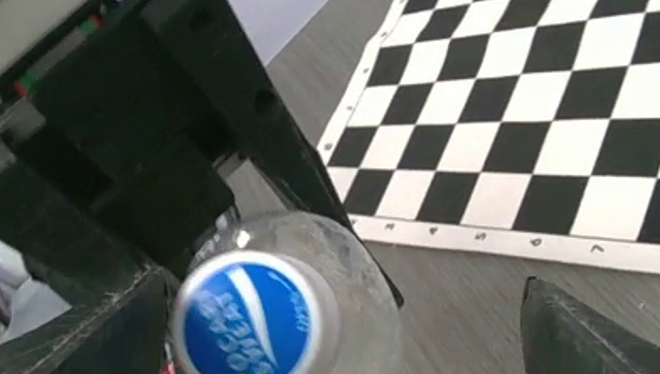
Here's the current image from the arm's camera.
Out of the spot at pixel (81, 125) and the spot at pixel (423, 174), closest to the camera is the spot at pixel (81, 125).
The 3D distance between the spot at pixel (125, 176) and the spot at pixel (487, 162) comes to 10 in.
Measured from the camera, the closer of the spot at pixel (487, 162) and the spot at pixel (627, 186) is the spot at pixel (627, 186).
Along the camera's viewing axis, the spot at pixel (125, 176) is 9 in out.
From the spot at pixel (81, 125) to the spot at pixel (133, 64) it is 1 in.
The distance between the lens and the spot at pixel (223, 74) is 9 in.
